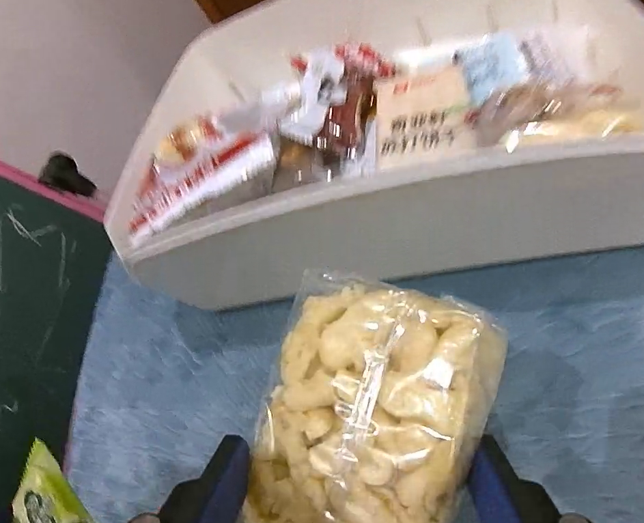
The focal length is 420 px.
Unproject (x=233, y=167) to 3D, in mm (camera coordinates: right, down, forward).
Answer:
(-43, -46, 196)

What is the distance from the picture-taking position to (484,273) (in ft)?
0.65

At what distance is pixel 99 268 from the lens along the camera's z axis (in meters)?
0.58

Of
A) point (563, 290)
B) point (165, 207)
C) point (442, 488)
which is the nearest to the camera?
point (442, 488)

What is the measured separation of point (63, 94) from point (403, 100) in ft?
3.04

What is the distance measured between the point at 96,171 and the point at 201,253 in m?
0.89

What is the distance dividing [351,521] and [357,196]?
0.11 m

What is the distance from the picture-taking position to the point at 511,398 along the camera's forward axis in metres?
0.16

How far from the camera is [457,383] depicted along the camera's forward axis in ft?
0.31

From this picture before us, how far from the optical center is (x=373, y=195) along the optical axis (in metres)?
0.15

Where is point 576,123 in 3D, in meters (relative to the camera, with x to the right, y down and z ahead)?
(0.096, -0.058, 0.135)

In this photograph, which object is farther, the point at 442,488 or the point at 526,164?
the point at 526,164

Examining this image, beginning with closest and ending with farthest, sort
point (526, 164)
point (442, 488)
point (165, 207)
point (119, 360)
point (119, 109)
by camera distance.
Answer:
1. point (442, 488)
2. point (526, 164)
3. point (165, 207)
4. point (119, 360)
5. point (119, 109)

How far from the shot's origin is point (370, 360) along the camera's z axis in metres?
0.10

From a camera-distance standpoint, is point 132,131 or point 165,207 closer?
point 165,207

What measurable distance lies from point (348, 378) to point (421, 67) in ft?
0.94

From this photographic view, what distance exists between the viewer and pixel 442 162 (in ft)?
0.45

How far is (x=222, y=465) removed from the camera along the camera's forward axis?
95 mm

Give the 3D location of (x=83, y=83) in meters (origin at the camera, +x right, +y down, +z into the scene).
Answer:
(-0.594, -0.467, 0.856)

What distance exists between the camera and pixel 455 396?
9.4 cm

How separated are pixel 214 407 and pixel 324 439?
0.15 meters

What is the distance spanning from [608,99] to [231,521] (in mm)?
196
